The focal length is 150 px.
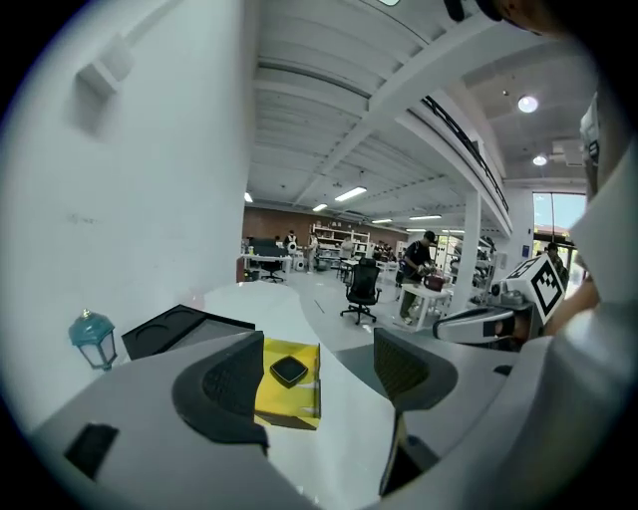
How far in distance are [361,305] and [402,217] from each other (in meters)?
3.655

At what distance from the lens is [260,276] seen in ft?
13.484

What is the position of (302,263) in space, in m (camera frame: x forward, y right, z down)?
(5.472, -0.601, 0.219)

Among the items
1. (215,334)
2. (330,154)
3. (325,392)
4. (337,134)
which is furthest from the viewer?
(330,154)

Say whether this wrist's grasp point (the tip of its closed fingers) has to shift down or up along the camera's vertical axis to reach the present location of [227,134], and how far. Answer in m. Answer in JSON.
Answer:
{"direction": "up", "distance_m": 0.879}

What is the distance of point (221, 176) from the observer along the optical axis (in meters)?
0.846

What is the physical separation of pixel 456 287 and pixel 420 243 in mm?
1141

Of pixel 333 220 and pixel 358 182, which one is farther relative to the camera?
pixel 333 220

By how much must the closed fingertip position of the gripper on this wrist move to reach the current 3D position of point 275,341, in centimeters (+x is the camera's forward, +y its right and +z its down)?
(24.2, -12.0, 16.4)

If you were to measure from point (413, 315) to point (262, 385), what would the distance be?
321.8cm

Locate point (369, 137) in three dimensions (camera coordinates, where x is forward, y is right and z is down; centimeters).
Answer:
(180.7, 74.4, -177.0)

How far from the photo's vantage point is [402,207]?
454.3 cm

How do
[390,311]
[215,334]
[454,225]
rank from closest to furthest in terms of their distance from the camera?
1. [215,334]
2. [390,311]
3. [454,225]

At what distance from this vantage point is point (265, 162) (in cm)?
281.1

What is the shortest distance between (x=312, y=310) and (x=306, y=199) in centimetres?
355.7

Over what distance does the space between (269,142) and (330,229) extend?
3224 millimetres

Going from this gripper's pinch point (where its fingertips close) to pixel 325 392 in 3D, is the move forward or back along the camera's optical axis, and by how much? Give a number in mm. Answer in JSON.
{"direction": "forward", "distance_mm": 146}

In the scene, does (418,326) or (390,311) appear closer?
(418,326)

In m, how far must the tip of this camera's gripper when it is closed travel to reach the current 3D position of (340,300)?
3.453

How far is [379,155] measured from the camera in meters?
2.212

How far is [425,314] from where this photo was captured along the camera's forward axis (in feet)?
6.380

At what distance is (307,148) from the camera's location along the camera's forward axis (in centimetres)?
230.2

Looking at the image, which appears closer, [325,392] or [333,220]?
[325,392]

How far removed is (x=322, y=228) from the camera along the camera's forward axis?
4.920 m

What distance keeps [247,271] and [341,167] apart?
10.926 ft

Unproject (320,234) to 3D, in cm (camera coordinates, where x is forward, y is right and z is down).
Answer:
(497.9, 5.3, -77.2)

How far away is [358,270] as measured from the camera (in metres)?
2.847
